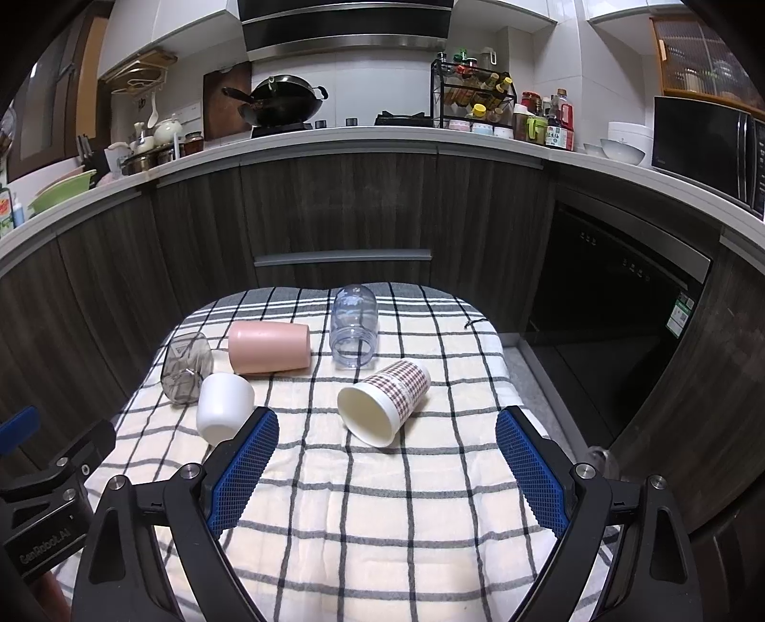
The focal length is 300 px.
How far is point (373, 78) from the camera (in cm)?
97.3
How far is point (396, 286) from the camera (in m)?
0.595
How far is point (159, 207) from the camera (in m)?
0.727
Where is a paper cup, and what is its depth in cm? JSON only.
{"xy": [385, 402], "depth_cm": 26.5}
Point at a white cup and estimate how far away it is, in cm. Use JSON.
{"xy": [223, 405], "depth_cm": 25.9}
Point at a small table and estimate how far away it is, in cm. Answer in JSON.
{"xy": [446, 367], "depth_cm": 39.7}
